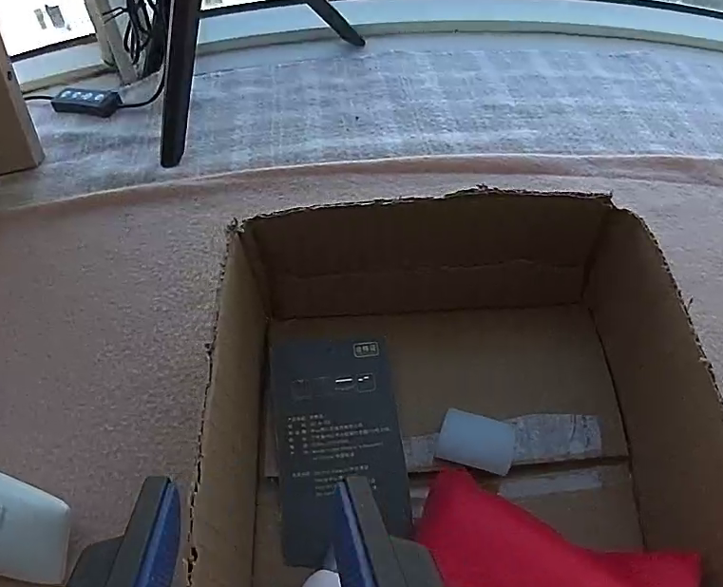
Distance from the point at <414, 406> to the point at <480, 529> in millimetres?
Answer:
77
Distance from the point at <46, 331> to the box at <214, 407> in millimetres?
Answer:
158
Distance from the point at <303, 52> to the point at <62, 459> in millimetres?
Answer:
364
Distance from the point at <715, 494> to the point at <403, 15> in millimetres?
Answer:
431
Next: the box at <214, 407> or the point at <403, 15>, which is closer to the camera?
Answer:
box at <214, 407>
